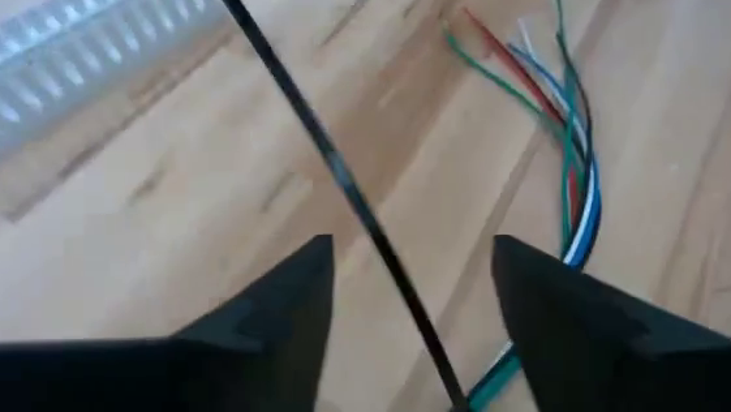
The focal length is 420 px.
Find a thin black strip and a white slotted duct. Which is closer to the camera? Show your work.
Thin black strip: at (342, 175), depth ≈ 23.3 cm
White slotted duct: at (41, 65), depth ≈ 25.8 cm
Comparison: 23.3 < 25.8
Closer: thin black strip
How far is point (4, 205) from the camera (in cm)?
24.3
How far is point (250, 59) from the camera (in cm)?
30.0
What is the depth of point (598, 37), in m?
0.277
